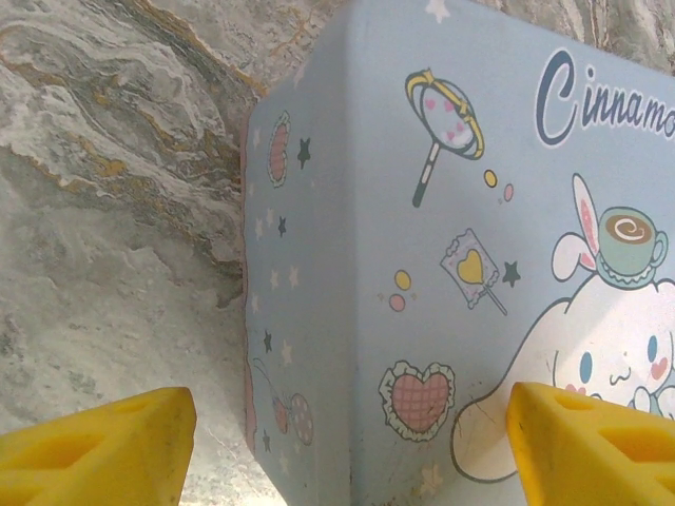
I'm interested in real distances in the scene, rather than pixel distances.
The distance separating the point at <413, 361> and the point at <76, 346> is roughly 0.09 m.
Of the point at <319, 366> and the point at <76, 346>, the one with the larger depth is the point at <76, 346>.
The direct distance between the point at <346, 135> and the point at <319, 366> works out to 0.05 m.
